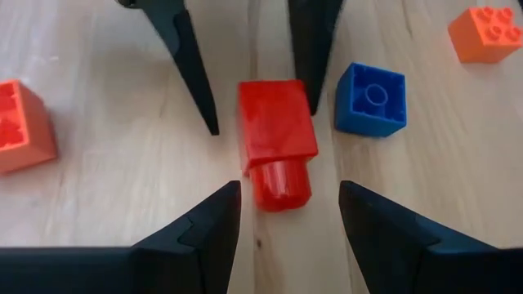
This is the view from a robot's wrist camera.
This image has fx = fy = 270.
To get rid of the orange brick at column 23, row 123 with a single half-width crop, which side should I cut away, right or left?
Answer: left
If I put my fingers on the right side of the orange brick at column 23, row 123, from the camera's view, are they between the orange brick at column 23, row 123 and the small blue brick at column 371, row 97?
Answer: yes
